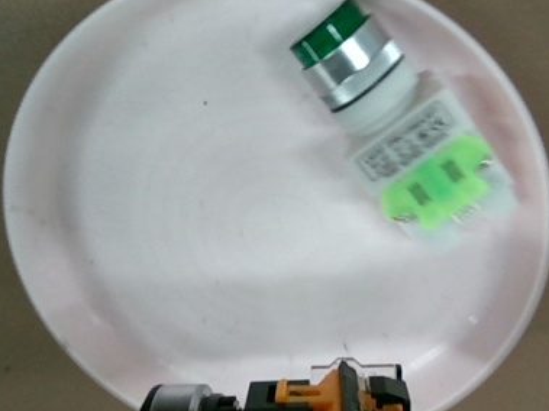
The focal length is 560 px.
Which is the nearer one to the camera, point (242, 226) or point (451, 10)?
point (451, 10)

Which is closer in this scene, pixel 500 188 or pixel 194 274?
pixel 500 188

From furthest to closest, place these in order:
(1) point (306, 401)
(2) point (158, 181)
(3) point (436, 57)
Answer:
(2) point (158, 181) > (3) point (436, 57) > (1) point (306, 401)

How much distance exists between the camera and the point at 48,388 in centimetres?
25.6

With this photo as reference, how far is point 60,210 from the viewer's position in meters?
0.210

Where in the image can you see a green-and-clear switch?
(407, 135)

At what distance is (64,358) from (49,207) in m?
0.078

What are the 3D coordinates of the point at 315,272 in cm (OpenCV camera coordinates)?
(1.6, 2.6, 21.4)

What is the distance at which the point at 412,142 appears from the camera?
0.161 metres

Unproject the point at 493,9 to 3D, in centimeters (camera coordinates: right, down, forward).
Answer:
(6.8, -6.1, 17.3)

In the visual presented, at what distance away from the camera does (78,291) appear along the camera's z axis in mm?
221

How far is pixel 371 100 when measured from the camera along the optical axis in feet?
0.522

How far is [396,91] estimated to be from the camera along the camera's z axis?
0.520 ft

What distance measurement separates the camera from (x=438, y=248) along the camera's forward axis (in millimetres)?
204

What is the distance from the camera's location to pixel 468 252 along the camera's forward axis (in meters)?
0.203

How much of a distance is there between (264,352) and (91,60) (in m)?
0.129

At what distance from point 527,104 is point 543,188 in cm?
3.0

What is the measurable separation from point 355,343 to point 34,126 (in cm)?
14.3
